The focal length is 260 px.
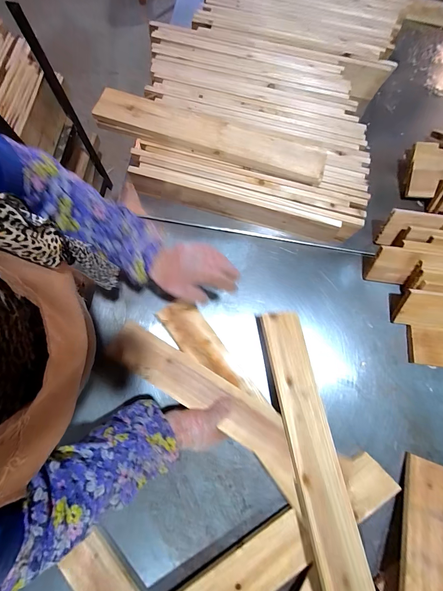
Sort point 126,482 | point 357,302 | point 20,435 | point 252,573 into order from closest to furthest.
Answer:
point 20,435 < point 126,482 < point 252,573 < point 357,302

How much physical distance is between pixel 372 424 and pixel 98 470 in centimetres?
50.0

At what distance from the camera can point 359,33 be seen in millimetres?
668

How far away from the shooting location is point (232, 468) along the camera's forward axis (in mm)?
527

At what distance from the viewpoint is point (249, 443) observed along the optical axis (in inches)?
19.43

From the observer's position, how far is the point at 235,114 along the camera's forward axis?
59.7 centimetres

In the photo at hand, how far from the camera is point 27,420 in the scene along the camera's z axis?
0.206 meters

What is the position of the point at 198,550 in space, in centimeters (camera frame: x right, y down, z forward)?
(-4.6, 46.0, 49.3)

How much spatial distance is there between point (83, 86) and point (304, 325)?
5.389ft

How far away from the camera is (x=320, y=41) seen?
65.8cm

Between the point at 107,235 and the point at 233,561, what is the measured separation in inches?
23.48

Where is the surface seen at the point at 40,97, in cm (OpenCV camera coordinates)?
(-62.9, -68.6, 82.6)

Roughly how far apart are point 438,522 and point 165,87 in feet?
3.296

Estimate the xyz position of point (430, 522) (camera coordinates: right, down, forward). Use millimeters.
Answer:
(344, 378, 500)

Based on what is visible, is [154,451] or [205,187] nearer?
[154,451]

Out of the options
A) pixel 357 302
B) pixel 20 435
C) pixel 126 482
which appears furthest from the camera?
pixel 357 302

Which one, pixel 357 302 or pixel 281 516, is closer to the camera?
pixel 281 516

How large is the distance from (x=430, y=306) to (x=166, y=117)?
66.5cm

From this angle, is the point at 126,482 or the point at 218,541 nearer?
the point at 126,482

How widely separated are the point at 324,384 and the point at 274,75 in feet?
2.331

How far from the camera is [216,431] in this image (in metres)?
0.484

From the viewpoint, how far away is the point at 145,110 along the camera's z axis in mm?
548

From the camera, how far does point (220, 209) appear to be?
608mm
